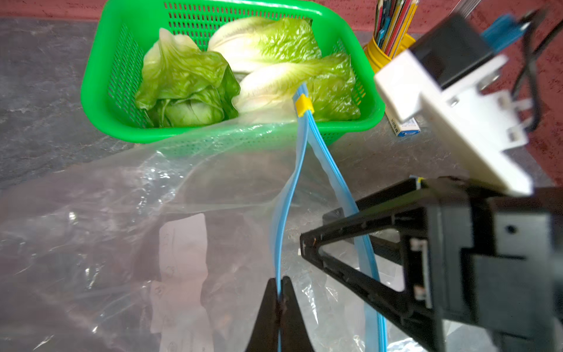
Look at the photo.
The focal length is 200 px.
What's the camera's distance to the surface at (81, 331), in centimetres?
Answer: Approx. 20.1 cm
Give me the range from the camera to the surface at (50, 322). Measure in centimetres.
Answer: Approx. 19.9 cm
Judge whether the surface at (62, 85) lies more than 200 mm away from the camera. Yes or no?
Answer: Yes
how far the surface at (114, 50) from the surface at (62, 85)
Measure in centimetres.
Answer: Approx. 15.3 cm
